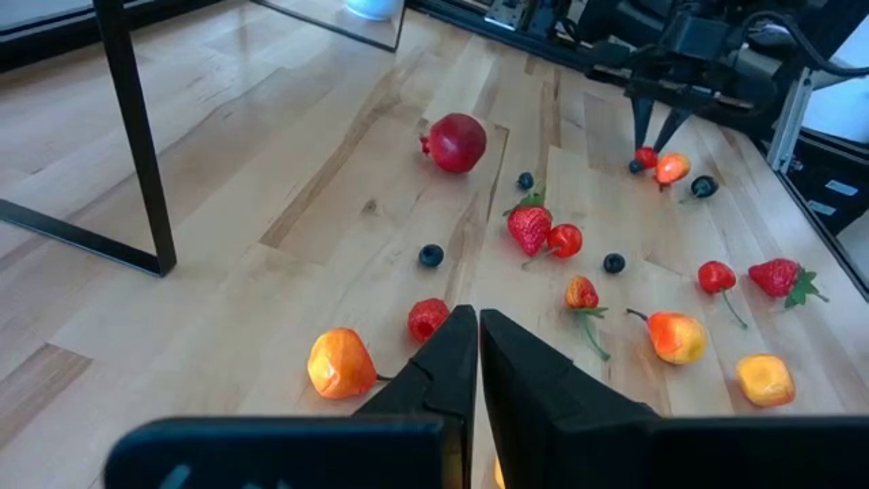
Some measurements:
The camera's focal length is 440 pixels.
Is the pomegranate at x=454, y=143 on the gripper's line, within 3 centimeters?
yes
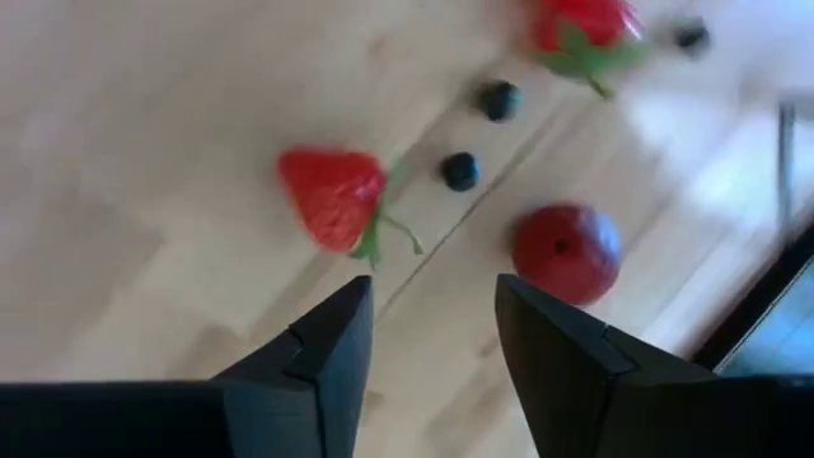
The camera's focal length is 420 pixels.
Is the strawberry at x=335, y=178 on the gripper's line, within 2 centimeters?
no
